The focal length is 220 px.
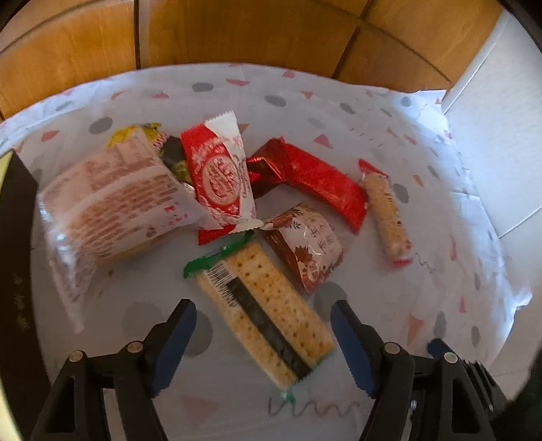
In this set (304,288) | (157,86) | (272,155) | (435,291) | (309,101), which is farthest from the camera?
(309,101)

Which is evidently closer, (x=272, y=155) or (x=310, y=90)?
(x=272, y=155)

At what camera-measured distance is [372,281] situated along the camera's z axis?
0.17 m

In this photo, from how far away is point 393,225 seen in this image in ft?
0.60

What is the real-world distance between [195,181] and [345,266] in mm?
135

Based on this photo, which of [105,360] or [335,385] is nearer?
[105,360]

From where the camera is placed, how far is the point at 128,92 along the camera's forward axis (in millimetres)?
223

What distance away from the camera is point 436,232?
242mm

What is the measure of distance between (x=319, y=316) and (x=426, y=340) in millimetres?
128

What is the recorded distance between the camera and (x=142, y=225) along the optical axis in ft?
0.33

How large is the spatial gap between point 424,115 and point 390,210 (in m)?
0.49

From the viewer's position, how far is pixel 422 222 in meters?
0.24

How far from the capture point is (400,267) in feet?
0.63

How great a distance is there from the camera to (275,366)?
107 mm

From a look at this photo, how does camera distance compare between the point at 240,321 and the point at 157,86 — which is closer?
the point at 240,321

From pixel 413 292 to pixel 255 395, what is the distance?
0.17m

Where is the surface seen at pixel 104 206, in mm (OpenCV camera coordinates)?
(-85, -10, 91)

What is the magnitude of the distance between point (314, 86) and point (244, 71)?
4.88 inches

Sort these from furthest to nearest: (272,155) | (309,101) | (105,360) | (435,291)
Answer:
(309,101)
(435,291)
(272,155)
(105,360)

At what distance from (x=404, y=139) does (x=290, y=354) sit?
412 mm

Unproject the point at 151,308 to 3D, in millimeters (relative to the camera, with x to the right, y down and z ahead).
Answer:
(-77, 56, 120)

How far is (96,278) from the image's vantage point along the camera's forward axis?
4.57 inches

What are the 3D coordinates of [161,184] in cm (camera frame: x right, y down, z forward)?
(-6.0, -2.1, 11.2)
